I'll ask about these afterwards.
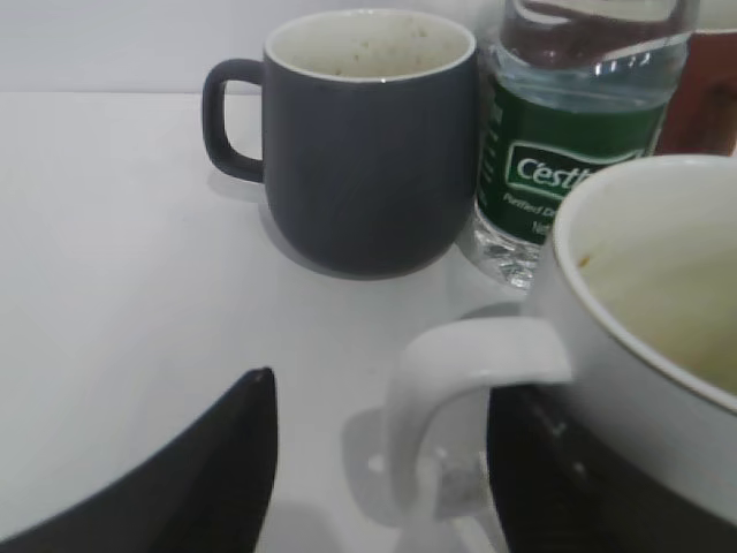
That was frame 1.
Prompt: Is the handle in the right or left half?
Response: left

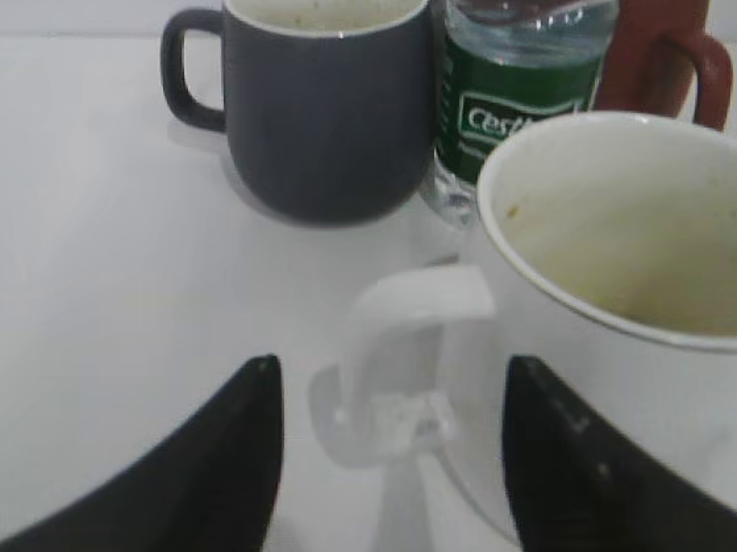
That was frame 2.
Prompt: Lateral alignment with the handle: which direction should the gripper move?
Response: right

